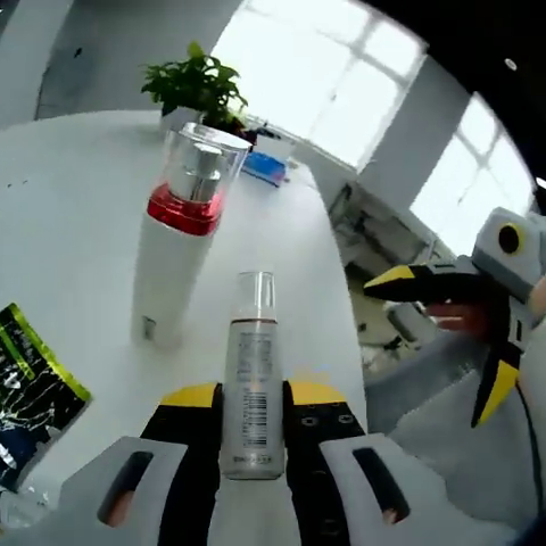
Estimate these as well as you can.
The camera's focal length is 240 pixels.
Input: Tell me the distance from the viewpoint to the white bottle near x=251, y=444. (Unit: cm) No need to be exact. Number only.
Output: 8
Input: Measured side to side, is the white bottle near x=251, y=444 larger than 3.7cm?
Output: No
